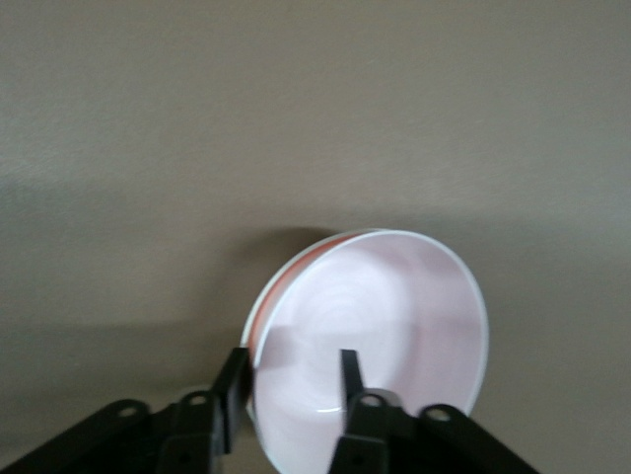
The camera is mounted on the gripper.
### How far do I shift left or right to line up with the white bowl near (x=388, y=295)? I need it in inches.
1.9 inches to the right

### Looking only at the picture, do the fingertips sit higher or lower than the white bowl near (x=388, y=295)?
lower

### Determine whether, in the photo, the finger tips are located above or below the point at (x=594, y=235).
below

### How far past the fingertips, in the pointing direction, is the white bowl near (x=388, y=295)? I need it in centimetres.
about 4.0 centimetres

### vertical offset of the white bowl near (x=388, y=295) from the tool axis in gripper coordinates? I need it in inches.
1.2 inches up

